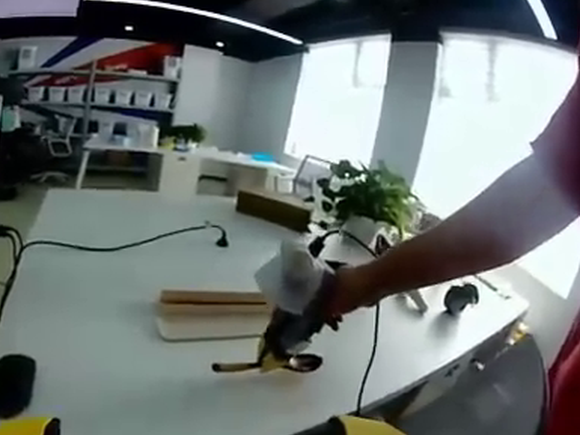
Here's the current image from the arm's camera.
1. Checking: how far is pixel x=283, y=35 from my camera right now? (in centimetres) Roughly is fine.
421
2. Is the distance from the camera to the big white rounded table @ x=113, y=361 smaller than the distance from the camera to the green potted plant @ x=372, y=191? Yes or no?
Yes.
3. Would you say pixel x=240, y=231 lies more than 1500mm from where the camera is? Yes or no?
No.
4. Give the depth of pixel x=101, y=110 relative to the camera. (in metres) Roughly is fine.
4.08
